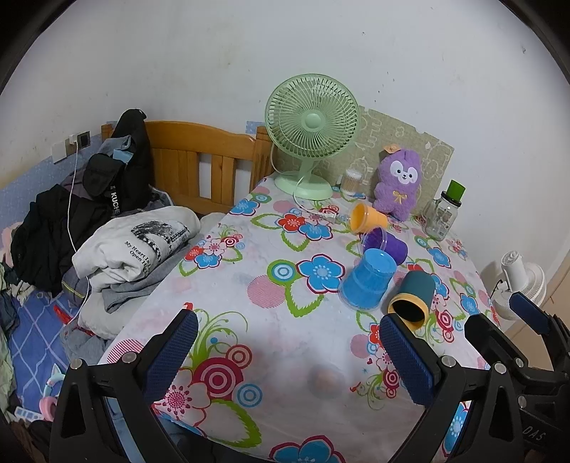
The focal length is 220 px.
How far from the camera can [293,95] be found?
0.391 m

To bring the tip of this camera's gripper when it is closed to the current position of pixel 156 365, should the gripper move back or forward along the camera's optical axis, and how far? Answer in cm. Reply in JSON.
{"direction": "back", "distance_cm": 6.6}

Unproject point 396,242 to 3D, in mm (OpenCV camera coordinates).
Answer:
(207, -12, 378)

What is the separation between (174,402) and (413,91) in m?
0.855

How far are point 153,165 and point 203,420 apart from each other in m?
0.947

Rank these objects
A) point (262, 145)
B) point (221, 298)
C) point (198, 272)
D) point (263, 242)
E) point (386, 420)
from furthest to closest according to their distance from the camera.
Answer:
point (262, 145) > point (263, 242) > point (198, 272) > point (221, 298) > point (386, 420)

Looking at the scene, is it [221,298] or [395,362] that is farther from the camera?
[221,298]

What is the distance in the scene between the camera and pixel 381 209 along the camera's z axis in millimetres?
595

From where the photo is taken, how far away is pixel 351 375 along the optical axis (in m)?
0.228

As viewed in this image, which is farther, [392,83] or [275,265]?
[392,83]

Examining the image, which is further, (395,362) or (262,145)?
(262,145)

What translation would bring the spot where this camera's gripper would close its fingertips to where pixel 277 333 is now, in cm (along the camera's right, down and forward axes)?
(-1.1, 7.2, 13.2)

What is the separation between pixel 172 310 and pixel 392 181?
24.02 inches

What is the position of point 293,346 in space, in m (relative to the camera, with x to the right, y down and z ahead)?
(0.008, 0.120, 0.253)

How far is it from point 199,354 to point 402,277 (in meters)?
0.380

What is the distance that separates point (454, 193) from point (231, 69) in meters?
0.796

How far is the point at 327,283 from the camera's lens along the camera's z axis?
0.348 metres

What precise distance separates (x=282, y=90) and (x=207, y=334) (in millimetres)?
480

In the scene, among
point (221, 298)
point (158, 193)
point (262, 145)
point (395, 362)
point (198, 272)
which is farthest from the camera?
point (158, 193)

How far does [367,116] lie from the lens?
54.3 cm

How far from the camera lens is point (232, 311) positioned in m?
0.274

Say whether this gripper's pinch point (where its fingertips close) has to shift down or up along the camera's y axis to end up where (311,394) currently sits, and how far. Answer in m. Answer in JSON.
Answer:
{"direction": "down", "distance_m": 0.128}

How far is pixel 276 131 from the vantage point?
454 millimetres

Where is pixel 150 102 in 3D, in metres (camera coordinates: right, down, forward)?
(-0.572, -0.616, 0.631)

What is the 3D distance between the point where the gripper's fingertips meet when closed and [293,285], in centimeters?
20.3

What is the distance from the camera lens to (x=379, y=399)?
0.665ft

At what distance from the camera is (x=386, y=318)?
0.102 meters
